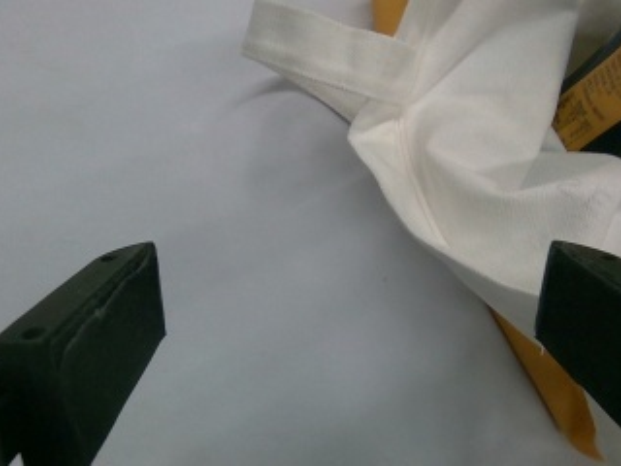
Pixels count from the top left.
**Question:** whats closer to the camera pixel column 606, row 325 or pixel column 257, row 317
**Answer:** pixel column 606, row 325

**Question:** Work out how far pixel column 604, row 92 is from pixel column 606, row 325. [cm] Digits only.
**Answer:** 13.8

**Question:** Report the point-to-point distance between pixel column 392, row 367 and pixel column 594, row 117. [cm] Digits only.
**Answer:** 13.5

**Question:** dist pixel column 82, row 348 to pixel column 292, row 235, in cm? Digits only.
**Answer:** 14.3

**Question:** distance from camera to pixel column 82, row 348, in cm? Digits only.
**Answer:** 6.4

**Question:** What is the depth value of pixel column 392, row 367, in cm? Digits only.
**Answer:** 18.9

**Question:** what is distance of pixel column 292, row 235 to the camera
[cm] Digits only.
**Answer:** 20.4

